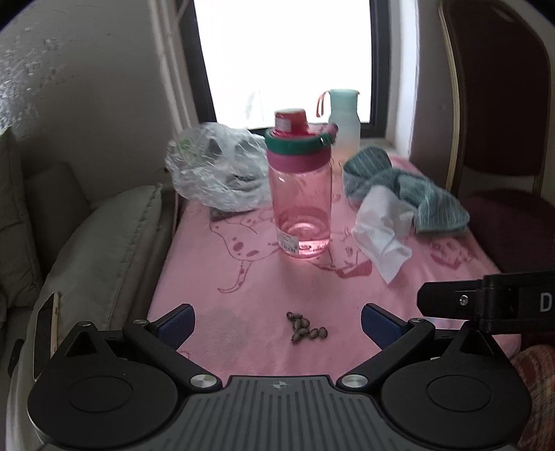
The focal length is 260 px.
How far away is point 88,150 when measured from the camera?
48.1 centimetres

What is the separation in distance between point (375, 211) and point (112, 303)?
0.384m

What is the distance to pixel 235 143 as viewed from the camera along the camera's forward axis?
45.7cm

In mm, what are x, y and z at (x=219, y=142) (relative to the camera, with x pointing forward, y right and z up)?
(445, -115, 180)

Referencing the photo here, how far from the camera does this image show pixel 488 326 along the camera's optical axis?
6.5 cm

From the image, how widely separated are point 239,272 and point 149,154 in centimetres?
38.4

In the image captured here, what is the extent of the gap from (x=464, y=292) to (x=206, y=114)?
0.736 m

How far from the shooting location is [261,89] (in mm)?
623

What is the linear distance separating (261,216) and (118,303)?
0.258 m

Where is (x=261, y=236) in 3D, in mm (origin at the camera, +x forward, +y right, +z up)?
(377, -29, 5)

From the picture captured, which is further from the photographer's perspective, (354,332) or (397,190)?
(397,190)

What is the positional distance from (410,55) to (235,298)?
61.5cm

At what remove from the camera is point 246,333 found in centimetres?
26.1

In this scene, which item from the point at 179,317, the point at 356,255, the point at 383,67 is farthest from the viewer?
the point at 383,67

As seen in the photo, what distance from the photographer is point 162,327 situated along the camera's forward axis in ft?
0.305

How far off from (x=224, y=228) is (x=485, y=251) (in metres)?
0.425

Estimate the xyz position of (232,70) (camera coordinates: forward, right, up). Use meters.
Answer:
(0.588, -0.133, 0.462)

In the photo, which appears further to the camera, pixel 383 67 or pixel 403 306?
pixel 383 67

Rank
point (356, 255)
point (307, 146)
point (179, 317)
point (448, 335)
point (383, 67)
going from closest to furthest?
point (448, 335), point (179, 317), point (307, 146), point (356, 255), point (383, 67)

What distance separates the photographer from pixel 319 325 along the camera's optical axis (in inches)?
10.26

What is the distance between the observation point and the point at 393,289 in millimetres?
283

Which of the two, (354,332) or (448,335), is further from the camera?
(354,332)

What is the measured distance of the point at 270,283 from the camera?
0.312 meters
